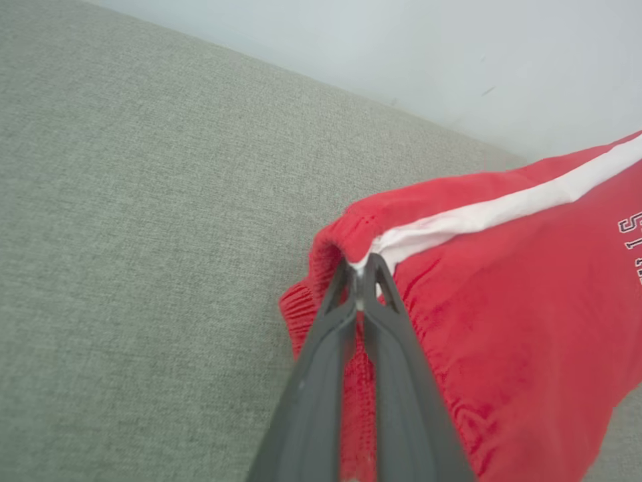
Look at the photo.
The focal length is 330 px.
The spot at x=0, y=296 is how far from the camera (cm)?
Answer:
14 cm
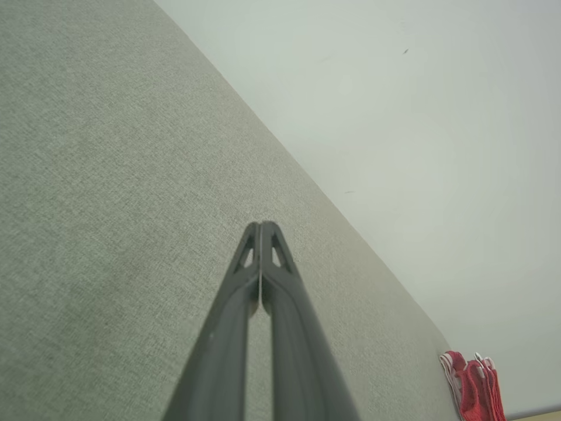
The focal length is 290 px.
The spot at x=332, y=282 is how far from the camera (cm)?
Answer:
32 cm
